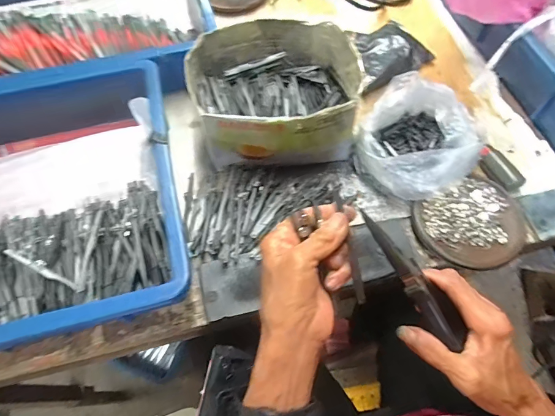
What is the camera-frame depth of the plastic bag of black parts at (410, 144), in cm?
39.3
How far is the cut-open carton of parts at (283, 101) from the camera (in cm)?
41.3
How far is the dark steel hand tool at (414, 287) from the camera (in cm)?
27.6
